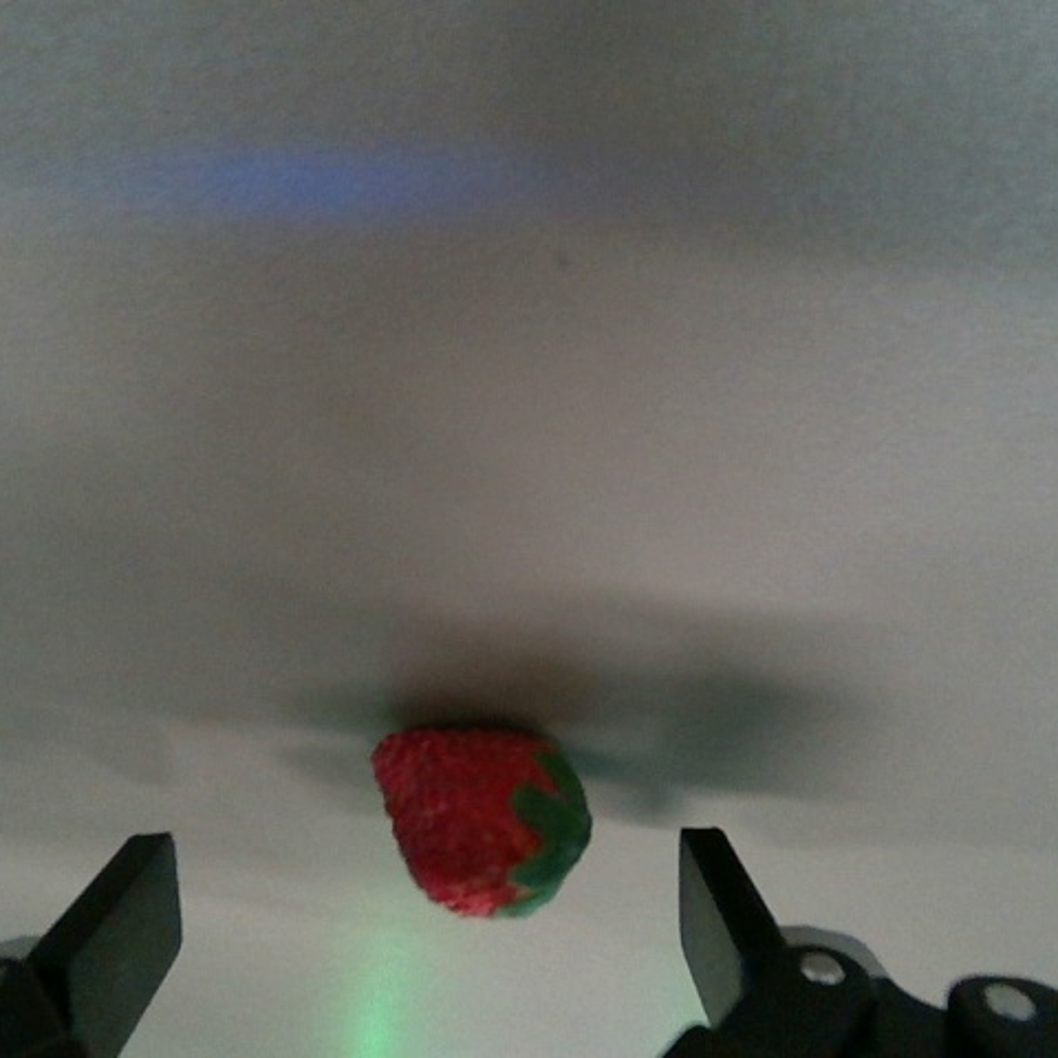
**Question:** I'm curious how wide the red strawberry is.
**Answer:** 32 mm

**Question:** How far is the red strawberry from me, looking through this camera?
**Answer:** 135 mm

